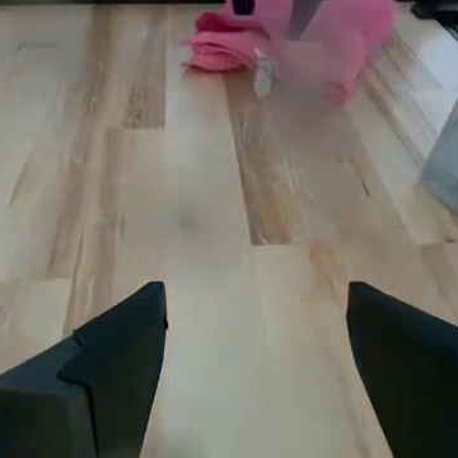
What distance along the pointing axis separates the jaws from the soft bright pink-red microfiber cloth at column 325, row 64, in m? 0.250 meters
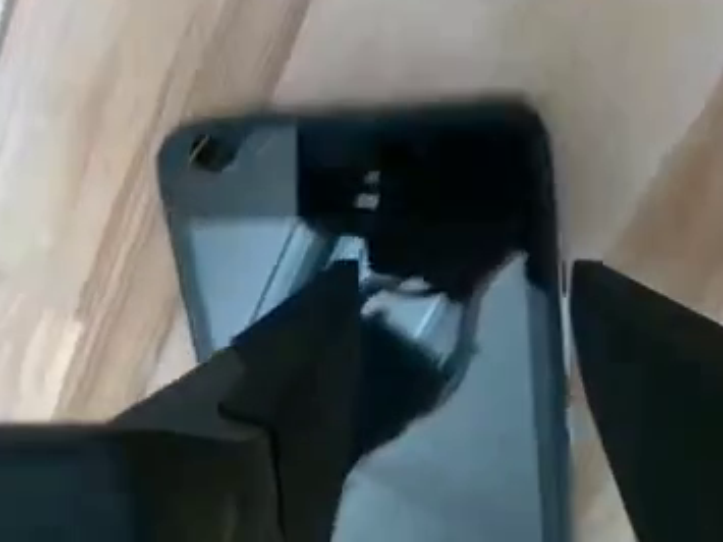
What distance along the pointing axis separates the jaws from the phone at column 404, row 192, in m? 0.014 meters
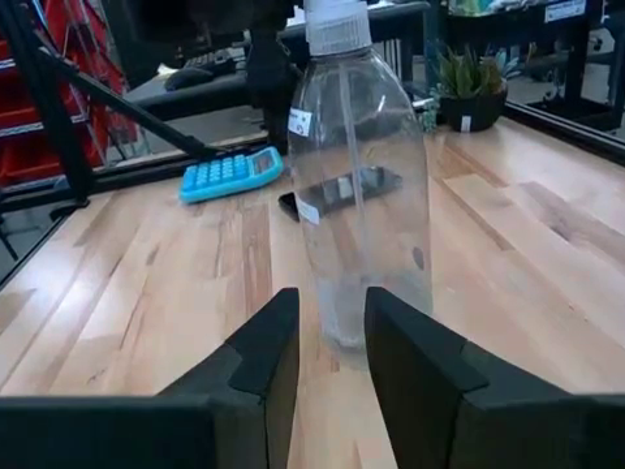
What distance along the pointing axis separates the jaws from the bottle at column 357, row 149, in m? 0.124 meters
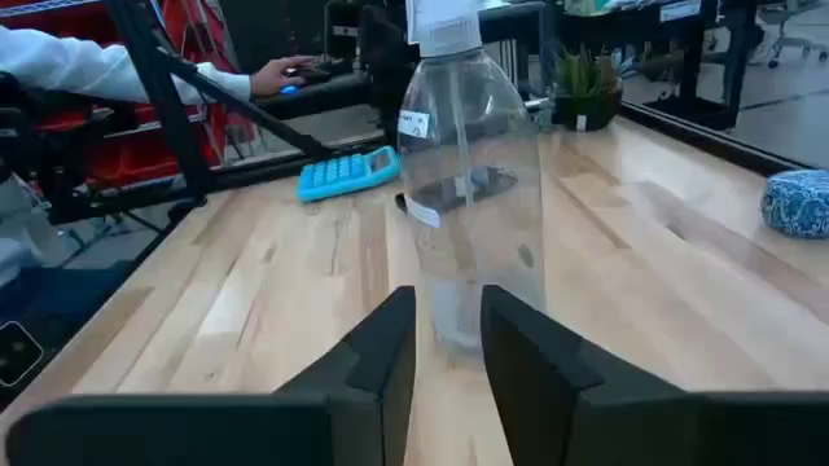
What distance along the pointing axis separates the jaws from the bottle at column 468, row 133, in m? 0.126 meters
